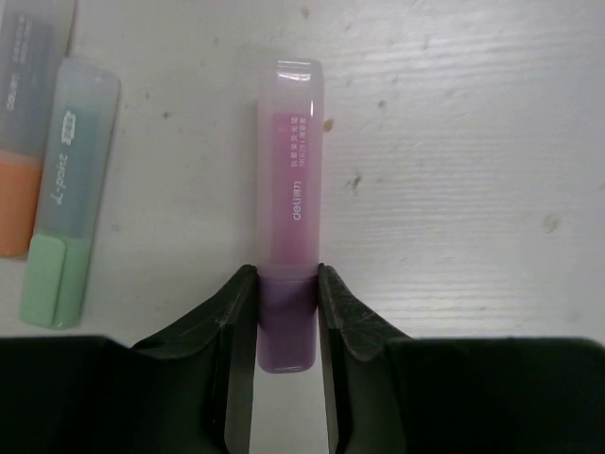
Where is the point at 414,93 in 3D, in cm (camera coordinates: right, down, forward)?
(4.6, -5.9, 15.6)

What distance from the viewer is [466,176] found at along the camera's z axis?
162 mm

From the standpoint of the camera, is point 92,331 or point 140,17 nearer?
point 140,17

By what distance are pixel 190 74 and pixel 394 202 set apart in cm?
10.4

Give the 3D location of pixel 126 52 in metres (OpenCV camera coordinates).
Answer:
(-0.076, -0.076, 0.155)

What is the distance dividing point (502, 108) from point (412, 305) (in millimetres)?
94

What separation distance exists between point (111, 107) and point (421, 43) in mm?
133

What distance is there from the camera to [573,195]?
16.2cm

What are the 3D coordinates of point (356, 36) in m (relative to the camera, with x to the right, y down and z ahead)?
(0.022, -0.081, 0.152)

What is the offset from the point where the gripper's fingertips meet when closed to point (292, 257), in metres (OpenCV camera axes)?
(0.001, -0.007, -0.008)

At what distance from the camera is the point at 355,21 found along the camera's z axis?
151mm

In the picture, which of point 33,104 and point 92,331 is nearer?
point 33,104

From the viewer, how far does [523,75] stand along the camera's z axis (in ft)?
0.51

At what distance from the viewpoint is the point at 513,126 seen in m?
0.16

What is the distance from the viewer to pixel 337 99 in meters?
0.16

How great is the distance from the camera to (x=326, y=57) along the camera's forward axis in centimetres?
15.4

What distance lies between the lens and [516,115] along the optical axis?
0.515 ft

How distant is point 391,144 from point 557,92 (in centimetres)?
7.3

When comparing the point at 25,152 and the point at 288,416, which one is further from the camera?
the point at 288,416

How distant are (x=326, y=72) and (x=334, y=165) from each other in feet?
0.13

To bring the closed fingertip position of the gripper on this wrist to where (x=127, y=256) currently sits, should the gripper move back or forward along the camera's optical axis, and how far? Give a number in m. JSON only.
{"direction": "forward", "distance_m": 0.020}

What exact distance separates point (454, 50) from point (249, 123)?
9.1cm

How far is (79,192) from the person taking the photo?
0.508 ft

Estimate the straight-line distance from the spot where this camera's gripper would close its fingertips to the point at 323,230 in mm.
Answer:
28

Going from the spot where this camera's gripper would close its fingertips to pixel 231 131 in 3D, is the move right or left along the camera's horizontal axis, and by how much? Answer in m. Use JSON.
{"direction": "left", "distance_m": 0.026}
